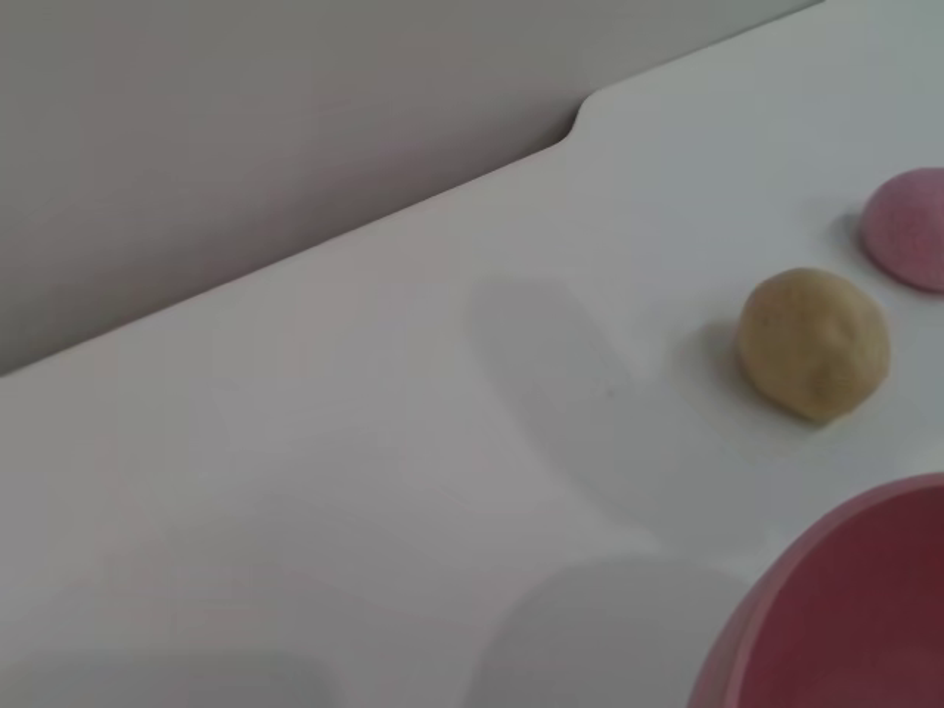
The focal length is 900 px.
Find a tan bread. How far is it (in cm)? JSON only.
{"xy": [814, 345], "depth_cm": 36.8}
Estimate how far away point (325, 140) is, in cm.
40.2
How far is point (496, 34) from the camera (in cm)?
43.5
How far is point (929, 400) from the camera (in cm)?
41.1
